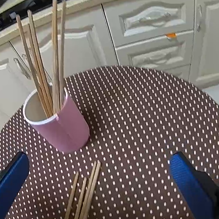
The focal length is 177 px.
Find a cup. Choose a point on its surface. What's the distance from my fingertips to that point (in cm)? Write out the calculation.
Where the fingertips would meet: at (100, 153), depth ≈ 12.9 cm
Cup: at (63, 126), depth ≈ 26.1 cm
Ahead = object depth − fingertip depth = 26.1 − 12.9 = 13.2 cm
Right of the fingertips ≈ -5.5 cm
Down from the fingertips ≈ -0.2 cm
Total distance = √(ahead² + right² + down²) = √(13.2² + (-5.5)² + (-0.2)²) = 14.3 cm
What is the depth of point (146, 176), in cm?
25.9
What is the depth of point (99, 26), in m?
0.66
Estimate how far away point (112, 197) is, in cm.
25.3
